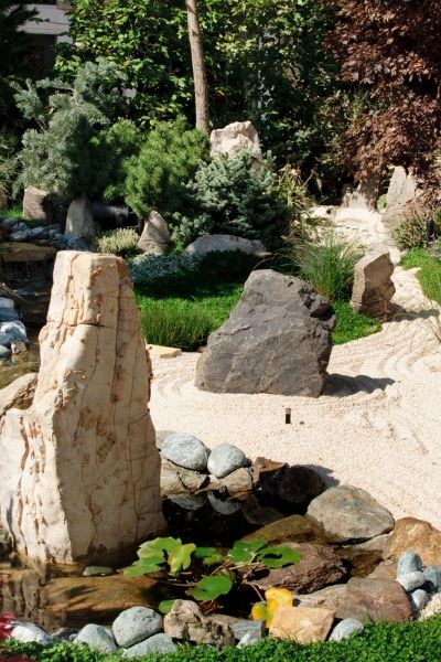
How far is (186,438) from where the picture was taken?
859 cm

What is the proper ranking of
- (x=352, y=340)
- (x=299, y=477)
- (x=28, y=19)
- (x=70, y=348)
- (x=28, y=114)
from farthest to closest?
(x=28, y=19) → (x=28, y=114) → (x=352, y=340) → (x=299, y=477) → (x=70, y=348)

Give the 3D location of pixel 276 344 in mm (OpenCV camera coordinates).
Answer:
(535, 133, 10055)

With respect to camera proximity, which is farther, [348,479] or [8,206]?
[8,206]

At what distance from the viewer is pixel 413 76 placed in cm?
1566

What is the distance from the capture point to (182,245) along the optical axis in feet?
54.0

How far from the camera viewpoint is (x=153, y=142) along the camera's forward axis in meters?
16.7

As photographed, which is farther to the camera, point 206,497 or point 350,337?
point 350,337

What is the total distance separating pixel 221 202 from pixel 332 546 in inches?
382

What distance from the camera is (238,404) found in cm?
979

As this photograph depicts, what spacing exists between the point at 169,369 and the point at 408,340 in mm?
2981

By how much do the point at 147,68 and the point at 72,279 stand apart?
569 inches

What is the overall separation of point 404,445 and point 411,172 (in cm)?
912

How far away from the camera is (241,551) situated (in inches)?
264

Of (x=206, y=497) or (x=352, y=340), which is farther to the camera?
(x=352, y=340)

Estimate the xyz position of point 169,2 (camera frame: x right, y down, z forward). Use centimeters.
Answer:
(-104, -666, 2123)

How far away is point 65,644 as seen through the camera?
17.6ft

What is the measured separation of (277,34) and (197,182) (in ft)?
16.7

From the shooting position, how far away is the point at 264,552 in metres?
6.73

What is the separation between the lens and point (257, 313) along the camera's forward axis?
10266 millimetres

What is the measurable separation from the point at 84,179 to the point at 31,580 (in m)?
12.0

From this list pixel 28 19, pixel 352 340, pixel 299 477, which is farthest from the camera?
pixel 28 19

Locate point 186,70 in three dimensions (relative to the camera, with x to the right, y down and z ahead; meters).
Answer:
(-0.67, -5.20, 20.86)
